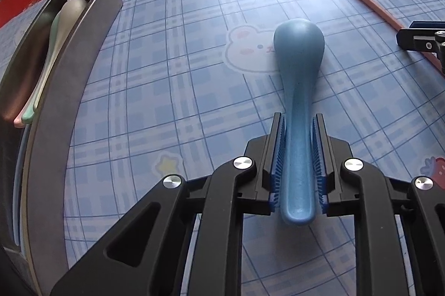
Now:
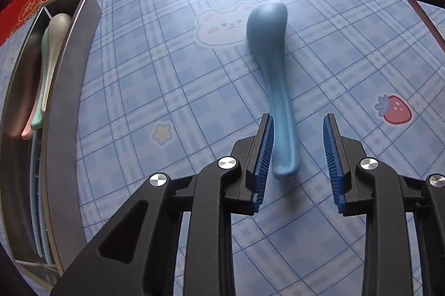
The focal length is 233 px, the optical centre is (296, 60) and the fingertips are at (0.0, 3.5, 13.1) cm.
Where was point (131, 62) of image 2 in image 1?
[145, 71]
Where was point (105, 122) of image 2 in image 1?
[104, 135]
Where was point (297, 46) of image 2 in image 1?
[343, 87]
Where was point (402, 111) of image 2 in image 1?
out of view
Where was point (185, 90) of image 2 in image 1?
[202, 121]
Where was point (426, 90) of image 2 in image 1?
out of view
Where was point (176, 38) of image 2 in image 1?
[201, 53]
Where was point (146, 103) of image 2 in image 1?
[154, 126]
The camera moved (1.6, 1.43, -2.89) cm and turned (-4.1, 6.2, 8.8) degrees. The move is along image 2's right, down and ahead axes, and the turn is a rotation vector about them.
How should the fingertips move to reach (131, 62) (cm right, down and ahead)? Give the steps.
Same point in image 1: (145, 71)
Lens distortion: too large to triangulate
Depth ≈ 15.9 cm
Right of the camera ≈ -13.8 cm
Down from the camera ≈ 0.2 cm
From the fingertips = (right, down, depth) - fingertips = (-13.8, 0.2, 15.9) - (0.0, 3.5, 13.1) = (-13.8, -3.3, 2.8) cm
Between the fingers? no
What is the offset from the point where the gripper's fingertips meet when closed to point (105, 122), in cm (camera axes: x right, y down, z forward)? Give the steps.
Same point in image 1: (104, 135)
Lens distortion: too large to triangulate
Depth ≈ 12.5 cm
Right of the camera ≈ -14.2 cm
Down from the camera ≈ 4.6 cm
From the fingertips = (right, down, depth) - fingertips = (-14.2, 4.6, 12.5) - (0.0, 3.5, 13.1) = (-14.2, 1.1, -0.6) cm
Between the fingers? no
